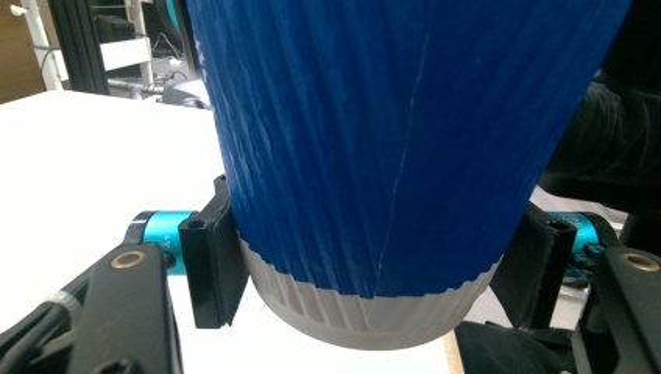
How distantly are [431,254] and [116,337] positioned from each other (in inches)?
2.18

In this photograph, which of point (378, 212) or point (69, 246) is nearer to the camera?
point (378, 212)

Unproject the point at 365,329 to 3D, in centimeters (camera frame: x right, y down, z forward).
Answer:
(0.8, 3.5, 8.2)

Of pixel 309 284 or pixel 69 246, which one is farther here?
pixel 69 246

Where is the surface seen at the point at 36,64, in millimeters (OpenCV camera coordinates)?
(-1649, -686, 1884)

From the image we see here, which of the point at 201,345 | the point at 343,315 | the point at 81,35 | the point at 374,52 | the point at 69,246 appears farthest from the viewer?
the point at 81,35

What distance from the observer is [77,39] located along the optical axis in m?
1.054

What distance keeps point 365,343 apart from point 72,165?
1.215 ft

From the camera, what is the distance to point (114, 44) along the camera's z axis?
1988mm

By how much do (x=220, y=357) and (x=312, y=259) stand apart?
15.2 cm

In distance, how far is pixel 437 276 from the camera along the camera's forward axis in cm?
6.4

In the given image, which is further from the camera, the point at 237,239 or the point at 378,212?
the point at 237,239

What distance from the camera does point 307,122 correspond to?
5.7 cm

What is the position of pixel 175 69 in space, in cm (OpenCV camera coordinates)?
(-132.2, -100.1, 286.4)

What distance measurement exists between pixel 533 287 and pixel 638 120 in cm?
24.0

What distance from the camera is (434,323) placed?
0.236 ft

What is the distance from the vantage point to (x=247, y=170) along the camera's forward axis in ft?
0.210

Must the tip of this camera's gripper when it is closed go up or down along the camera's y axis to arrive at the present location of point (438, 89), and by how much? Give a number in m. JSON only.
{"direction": "up", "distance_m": 0.023}

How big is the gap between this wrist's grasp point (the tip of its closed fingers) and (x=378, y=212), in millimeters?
48

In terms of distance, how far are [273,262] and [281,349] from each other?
0.142 metres

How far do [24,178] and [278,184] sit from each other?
0.363 metres

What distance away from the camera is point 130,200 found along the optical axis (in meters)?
0.293

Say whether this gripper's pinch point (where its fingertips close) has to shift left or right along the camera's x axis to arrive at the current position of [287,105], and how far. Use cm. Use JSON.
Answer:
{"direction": "left", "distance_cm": 1.7}

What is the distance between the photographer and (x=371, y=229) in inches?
2.67

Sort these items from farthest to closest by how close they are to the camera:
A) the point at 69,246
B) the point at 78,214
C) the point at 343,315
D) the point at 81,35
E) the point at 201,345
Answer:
the point at 81,35, the point at 78,214, the point at 69,246, the point at 201,345, the point at 343,315

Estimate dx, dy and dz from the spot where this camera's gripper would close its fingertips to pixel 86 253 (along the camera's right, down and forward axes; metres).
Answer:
(-0.181, 0.039, 0.122)

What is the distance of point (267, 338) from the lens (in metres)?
0.195
